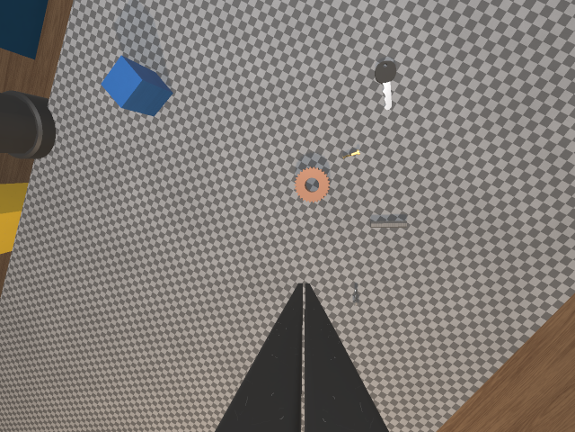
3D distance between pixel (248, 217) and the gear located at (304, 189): 3.3 in
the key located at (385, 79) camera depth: 10.6 in
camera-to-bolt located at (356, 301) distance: 12.6 in
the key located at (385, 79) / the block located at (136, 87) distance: 10.3 in
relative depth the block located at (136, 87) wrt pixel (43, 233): -5.2 in
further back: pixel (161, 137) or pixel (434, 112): pixel (161, 137)
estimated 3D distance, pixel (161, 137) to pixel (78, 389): 18.6 in
